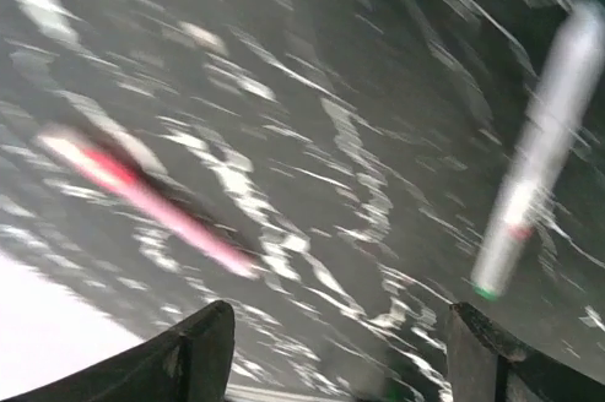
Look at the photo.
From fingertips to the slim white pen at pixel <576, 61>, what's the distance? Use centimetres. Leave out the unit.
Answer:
9.0
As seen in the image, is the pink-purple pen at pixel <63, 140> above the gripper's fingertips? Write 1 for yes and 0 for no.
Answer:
1
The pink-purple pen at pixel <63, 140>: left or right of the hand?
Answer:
left
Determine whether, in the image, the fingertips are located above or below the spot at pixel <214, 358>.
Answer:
above
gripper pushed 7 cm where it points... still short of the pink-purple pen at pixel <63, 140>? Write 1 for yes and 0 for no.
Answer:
1
